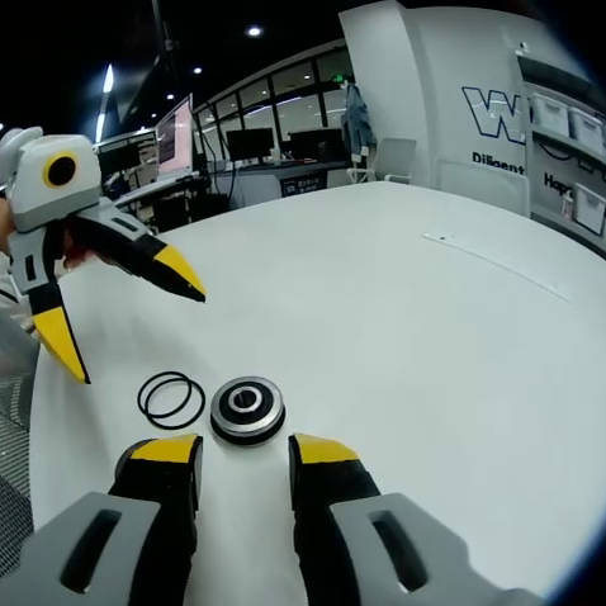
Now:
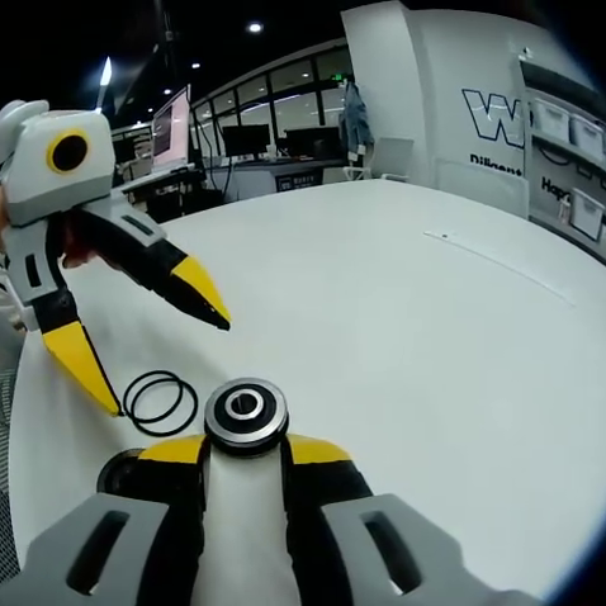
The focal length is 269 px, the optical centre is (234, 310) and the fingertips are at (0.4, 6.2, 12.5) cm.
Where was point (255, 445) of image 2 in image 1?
[255, 434]
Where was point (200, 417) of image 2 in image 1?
[207, 411]
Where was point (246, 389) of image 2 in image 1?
[247, 386]
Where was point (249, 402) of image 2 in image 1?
[249, 397]
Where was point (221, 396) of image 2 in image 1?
[225, 392]
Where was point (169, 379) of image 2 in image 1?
[179, 379]
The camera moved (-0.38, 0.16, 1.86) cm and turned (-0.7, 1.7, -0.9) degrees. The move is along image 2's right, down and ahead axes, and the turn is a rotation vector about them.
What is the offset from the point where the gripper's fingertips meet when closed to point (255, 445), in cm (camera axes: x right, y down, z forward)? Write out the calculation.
Same point in image 1: (255, 434)
Lens distortion: noticeable, but triangulation still works here
With the camera's turn undone = (255, 434) rotated by (0.7, -1.7, 0.9) degrees = (245, 430)
Shift in y = 430 - 445 = -15 px
Pixels from centre = 430 - 310 = 120 px
Depth = (focal length · move down - pixels from centre · move ahead) / shift = (269 · 0.16 - 120 · 1.86) / (-15) = (43.04 - 223.2) / (-15) = -180.16 / (-15) = 12.0 cm
Right of the camera ≈ 1.0 cm
Down from the camera ≈ 6.7 cm
From the fingertips = (right, down, depth) - fingertips = (1.0, 6.7, 12.0) - (0.4, 6.2, 12.5) = (0.6, 0.5, -0.5) cm
Is that point where the fingertips would close? yes
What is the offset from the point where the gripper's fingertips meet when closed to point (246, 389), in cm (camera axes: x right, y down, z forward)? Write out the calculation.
Same point in image 1: (247, 386)
Lens distortion: small
With the camera's turn undone = (247, 386) rotated by (0.7, -1.7, 0.9) degrees = (238, 383)
Shift in x = 238 - 246 = -8 px, too small to triangulate
Estimated depth ≈ 13.6 cm
Right of the camera ≈ 0.6 cm
Down from the camera ≈ 4.2 cm
From the fingertips = (right, down, depth) - fingertips = (0.6, 4.2, 13.6) - (0.4, 6.2, 12.5) = (0.2, -2.0, 1.1) cm
Is that point where the fingertips would close? no
